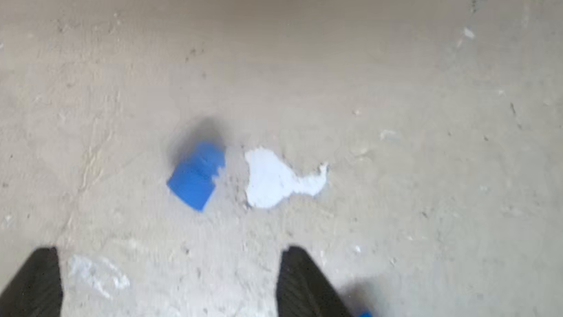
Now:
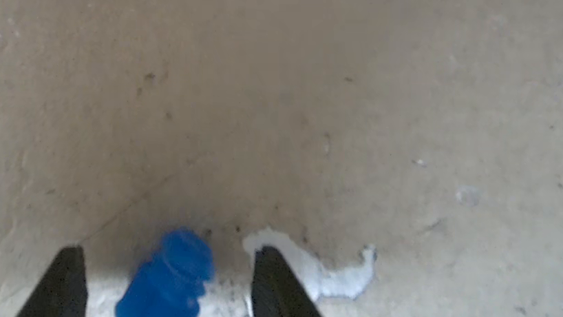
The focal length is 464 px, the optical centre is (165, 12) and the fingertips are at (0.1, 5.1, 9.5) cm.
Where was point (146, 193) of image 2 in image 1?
[188, 120]
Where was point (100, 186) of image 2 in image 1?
[162, 114]
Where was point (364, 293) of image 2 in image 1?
[320, 194]
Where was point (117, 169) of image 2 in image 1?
[171, 105]
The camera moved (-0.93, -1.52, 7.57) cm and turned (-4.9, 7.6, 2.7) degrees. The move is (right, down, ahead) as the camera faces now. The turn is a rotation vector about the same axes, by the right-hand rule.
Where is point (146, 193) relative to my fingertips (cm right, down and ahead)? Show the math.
Match in image 1: (188, 120)
Lens distortion: small
With the camera's turn undone = (188, 120) rotated by (4.9, -7.6, -2.7) degrees = (131, 79)
Shift in y = 79 - 193 = -114 px
Pixels from centre = 79 - 12 = 67 px
Depth = (focal length · move down - pixels from centre · move ahead) / shift = (464 · (-1.52) - 67 · 7.57) / (-114) = (-705.28 - 507.19) / (-114) = -1212.47 / (-114) = 10.6 cm
Right of the camera ≈ -0.4 cm
Down from the camera ≈ 3.9 cm
From the fingertips = (right, down, depth) - fingertips = (-0.4, 3.9, 10.6) - (0.1, 5.1, 9.5) = (-0.5, -1.2, 1.1) cm
Would closing now pinch that exact spot? no
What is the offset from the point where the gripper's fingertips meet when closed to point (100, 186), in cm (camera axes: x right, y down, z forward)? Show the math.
Match in image 1: (162, 114)
Lens distortion: small
With the camera's turn undone = (162, 114) rotated by (4.9, -7.6, -2.7) degrees = (104, 75)
Shift in y = 75 - 186 = -111 px
Pixels from centre = 75 - 12 = 63 px
Depth = (focal length · move down - pixels from centre · move ahead) / shift = (464 · (-1.52) - 63 · 7.57) / (-111) = (-705.28 - 476.91) / (-111) = -1182.19 / (-111) = 10.7 cm
Right of the camera ≈ -1.5 cm
Down from the camera ≈ 3.7 cm
From the fingertips = (right, down, depth) - fingertips = (-1.5, 3.7, 10.7) - (0.1, 5.1, 9.5) = (-1.6, -1.4, 1.2) cm
Would closing now pinch that exact spot? no
